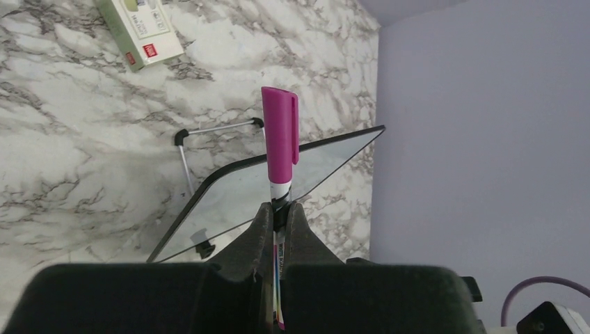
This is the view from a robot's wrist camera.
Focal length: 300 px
Which half of the frame is the worse place to drop a tool that must not touch the small white box at (136,17), left or right?
Answer:
Left
Imagine arms parked at each side of the frame. Which arm, right or left, would need to stretch more to reach the small white box at (136,17)?
Answer:
Right
